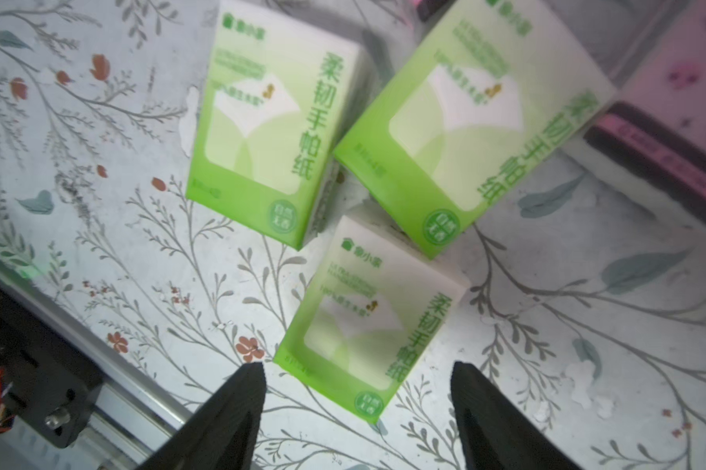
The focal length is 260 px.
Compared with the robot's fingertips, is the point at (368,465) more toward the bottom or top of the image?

Bottom.

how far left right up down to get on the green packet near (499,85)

Right by 1.7 inches and up by 3.5 inches.

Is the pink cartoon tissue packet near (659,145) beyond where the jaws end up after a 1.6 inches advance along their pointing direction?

No.

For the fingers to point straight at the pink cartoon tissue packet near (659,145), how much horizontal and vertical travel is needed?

Right by 3.5 inches and up by 2.9 inches.

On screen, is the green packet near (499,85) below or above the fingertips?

Above.

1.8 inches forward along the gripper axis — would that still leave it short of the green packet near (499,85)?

No.

